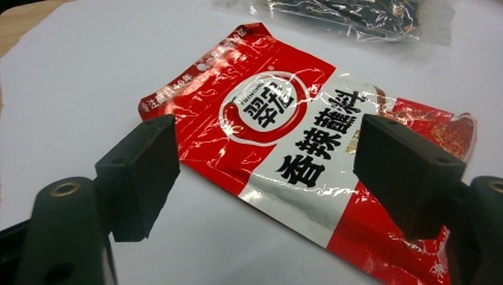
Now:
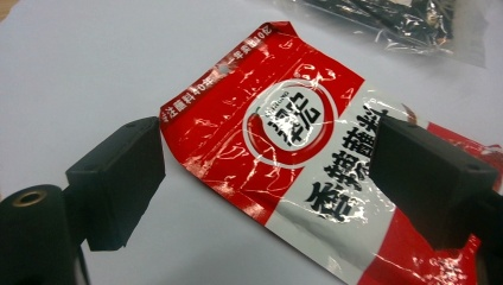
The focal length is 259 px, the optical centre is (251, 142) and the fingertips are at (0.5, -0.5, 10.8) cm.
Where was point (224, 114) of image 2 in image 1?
[202, 104]
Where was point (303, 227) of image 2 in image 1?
[274, 195]
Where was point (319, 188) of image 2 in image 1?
[290, 160]
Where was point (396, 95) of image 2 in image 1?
[367, 78]
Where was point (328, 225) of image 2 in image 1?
[297, 190]
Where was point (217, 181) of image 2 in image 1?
[196, 160]
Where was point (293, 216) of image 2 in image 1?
[265, 186]
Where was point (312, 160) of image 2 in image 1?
[285, 138]
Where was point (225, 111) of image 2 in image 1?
[203, 101]
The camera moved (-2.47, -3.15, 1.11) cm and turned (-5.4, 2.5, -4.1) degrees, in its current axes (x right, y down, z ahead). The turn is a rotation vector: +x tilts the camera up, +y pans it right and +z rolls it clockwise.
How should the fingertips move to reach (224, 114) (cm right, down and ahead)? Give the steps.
In image 1: (202, 104)
Lens distortion: small
With the camera's turn undone = (202, 104) rotated by (5.4, -2.5, 4.1) degrees = (193, 74)
Parallax in y = 74 − 114 = -40 px
Pixels from centre = 74 − 142 = -68 px
Depth = (focal length × move down − pixels from centre × move ahead) / parallax = (259 × (-3.15) − (-68) × 1.11) / (-40) = (-815.85 − (-75.48)) / (-40) = -740.37 / (-40) = 18.5 cm
Right of the camera = (x − centre x) × depth / focal length = (224 − 251) × 18.5 / 259 = -1.9 cm
Down from the camera = (y − centre y) × depth / focal length = (114 − 142) × 18.5 / 259 = -2.0 cm
From the fingertips = (right, down, depth) − fingertips = (-1.9, -2.0, 18.5) − (0.5, -0.5, 10.8) = (-2.4, -1.5, 7.7) cm
Between the fingers? no
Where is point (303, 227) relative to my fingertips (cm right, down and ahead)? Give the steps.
In image 1: (274, 195)
Lens distortion: small
With the camera's turn undone = (274, 195) rotated by (5.4, -2.5, 4.1) degrees = (259, 171)
Parallax in y = 171 − 227 = -56 px
Pixels from centre = 171 − 142 = 29 px
Depth = (focal length × move down − pixels from centre × move ahead) / parallax = (259 × (-3.15) − 29 × 1.11) / (-56) = (-815.85 − 32.19) / (-56) = -848.04 / (-56) = 15.1 cm
Right of the camera = (x − centre x) × depth / focal length = (303 − 251) × 15.1 / 259 = 3.0 cm
Down from the camera = (y − centre y) × depth / focal length = (227 − 142) × 15.1 / 259 = 5.0 cm
From the fingertips = (right, down, depth) − fingertips = (3.0, 5.0, 15.1) − (0.5, -0.5, 10.8) = (2.5, 5.5, 4.3) cm
Between the fingers? no
